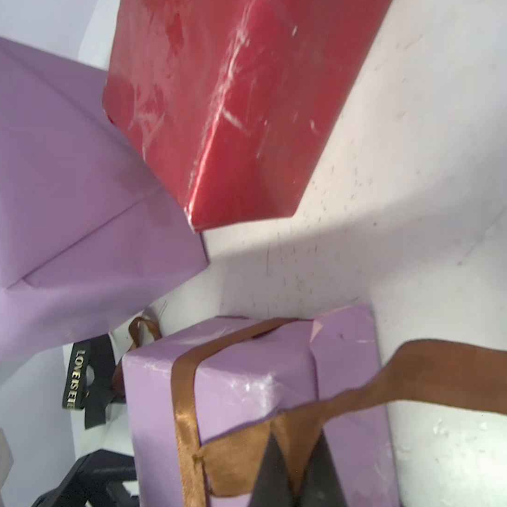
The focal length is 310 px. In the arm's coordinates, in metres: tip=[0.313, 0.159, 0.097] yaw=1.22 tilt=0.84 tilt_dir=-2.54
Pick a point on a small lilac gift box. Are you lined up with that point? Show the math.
Small lilac gift box: at (315, 359)
Spot straight below the gripper: (406, 353)
Offset right in the image ~ -0.021 m
Offset up in the image ~ 0.005 m
Image right, in the arm's axes = (cos(yaw), sin(yaw)) = (cos(1.22), sin(1.22)) = (0.344, 0.939)
Image up, in the arm's axes = (-sin(yaw), cos(yaw)) = (-0.939, 0.344)
Move = offset right * image right + offset up * image up = -0.021 * (0.344, 0.939) + 0.005 * (-0.939, 0.344) = (-0.012, -0.018) m
New position = tip + move = (0.313, 0.159) + (-0.012, -0.018) = (0.301, 0.141) m
Length of the move = sqrt((-0.012)**2 + (-0.018)**2) = 0.022 m
Lined up (within 0.02 m)? 0.022 >= 0.02, so no
